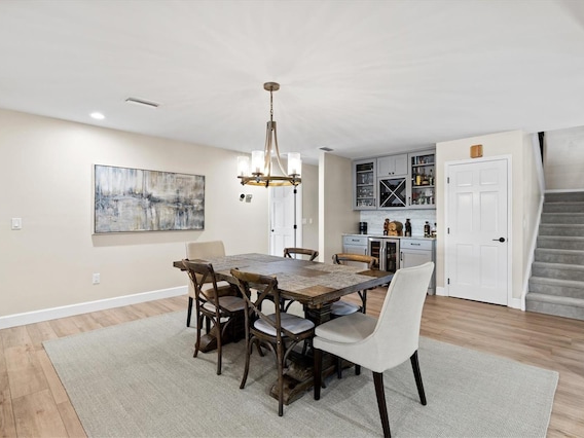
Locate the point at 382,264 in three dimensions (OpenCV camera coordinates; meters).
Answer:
(1.57, 0.79, 5.57)

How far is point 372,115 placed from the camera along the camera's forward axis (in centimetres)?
365

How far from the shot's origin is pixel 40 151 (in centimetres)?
380

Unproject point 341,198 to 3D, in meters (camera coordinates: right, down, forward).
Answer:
(0.94, -0.38, 6.13)

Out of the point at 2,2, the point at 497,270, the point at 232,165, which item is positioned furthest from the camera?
the point at 232,165

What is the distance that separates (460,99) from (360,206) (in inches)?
131

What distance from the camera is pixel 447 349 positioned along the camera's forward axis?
2964 mm

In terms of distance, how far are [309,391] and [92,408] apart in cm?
142

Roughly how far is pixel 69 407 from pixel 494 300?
4.81 metres

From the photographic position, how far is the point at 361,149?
5.45 metres

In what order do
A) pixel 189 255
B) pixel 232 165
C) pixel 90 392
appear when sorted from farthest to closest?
pixel 232 165 > pixel 189 255 > pixel 90 392

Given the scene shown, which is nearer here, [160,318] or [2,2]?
[2,2]

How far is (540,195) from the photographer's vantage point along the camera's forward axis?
5552 mm

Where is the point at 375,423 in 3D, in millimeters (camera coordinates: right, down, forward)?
(500, 1214, 1930)

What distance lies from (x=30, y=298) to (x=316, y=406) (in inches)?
141

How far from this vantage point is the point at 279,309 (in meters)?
2.04

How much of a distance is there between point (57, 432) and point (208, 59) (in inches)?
100

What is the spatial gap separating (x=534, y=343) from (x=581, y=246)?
2438 millimetres

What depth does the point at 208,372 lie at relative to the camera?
2.56 metres

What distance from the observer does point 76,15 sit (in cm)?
189

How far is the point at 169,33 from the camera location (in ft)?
6.73

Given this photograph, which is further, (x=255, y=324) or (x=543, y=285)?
(x=543, y=285)
